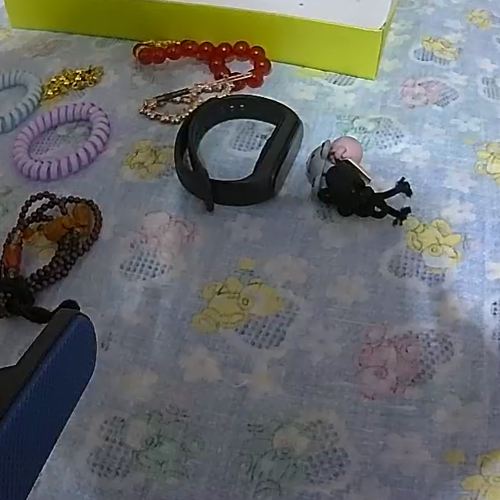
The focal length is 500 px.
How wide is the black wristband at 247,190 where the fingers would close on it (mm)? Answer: 58mm
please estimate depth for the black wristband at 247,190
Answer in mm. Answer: 208mm
